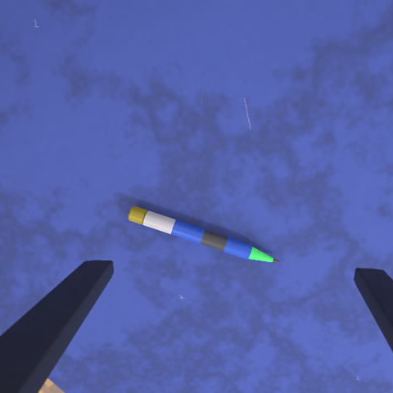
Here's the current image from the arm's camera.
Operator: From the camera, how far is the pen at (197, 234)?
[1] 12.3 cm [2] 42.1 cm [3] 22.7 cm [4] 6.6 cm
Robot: [3] 22.7 cm
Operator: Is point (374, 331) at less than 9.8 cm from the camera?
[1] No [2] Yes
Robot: [1] No
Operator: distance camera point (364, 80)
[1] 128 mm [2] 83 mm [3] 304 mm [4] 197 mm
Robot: [4] 197 mm
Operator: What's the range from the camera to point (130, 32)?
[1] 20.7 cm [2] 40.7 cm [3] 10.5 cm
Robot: [1] 20.7 cm
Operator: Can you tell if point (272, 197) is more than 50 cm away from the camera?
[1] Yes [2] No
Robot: [2] No
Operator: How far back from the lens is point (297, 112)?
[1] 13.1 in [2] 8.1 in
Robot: [2] 8.1 in
